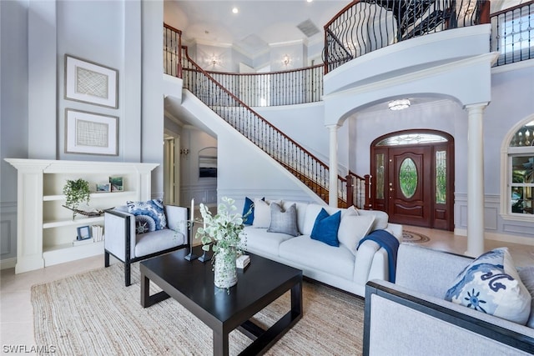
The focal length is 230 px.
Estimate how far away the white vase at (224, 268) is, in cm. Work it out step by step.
Edges: (225, 248), (224, 289)
Physical size ≈ 28.7 cm
Size in the image = sqrt((225 - 224)^2 + (289 - 248)^2) = 41 px
Depth = focal length * physical size / size in the image = 230 * 28.7 / 41 = 161.0 cm
